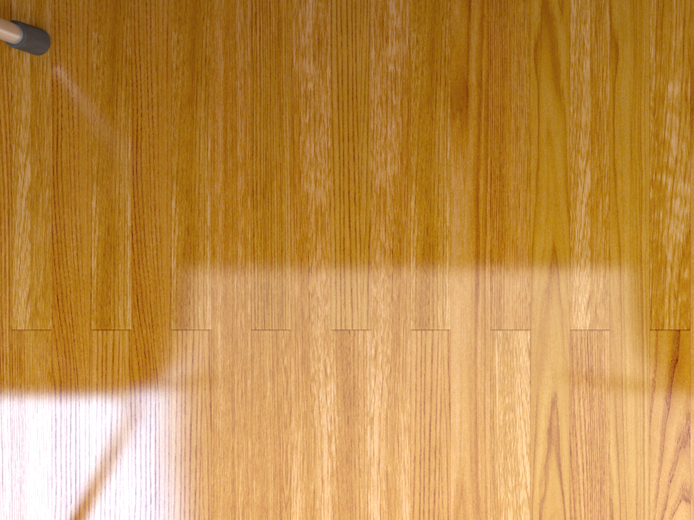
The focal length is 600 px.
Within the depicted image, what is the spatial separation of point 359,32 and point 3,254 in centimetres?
27

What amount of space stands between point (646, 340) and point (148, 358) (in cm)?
33

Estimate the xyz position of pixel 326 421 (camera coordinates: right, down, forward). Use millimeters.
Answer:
(-14, 106, 393)

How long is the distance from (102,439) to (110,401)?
25 mm

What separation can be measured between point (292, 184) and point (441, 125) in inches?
4.1

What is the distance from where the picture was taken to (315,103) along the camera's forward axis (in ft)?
1.29

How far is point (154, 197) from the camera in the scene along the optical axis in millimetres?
392

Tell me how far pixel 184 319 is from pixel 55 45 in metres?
0.20

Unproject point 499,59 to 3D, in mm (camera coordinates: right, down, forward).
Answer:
(100, -131, 393)

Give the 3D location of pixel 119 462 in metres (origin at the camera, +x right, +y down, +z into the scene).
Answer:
(-0.15, 0.13, 0.39)

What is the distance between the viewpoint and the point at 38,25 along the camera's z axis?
39 cm

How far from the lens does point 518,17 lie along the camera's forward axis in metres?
0.39

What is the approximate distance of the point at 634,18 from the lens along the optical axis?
39cm

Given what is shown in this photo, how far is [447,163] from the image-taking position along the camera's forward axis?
1.29ft

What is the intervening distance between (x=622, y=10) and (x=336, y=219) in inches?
9.1

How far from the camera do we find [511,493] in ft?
1.29

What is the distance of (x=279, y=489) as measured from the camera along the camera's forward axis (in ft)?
1.29

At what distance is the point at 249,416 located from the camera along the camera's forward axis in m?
0.39
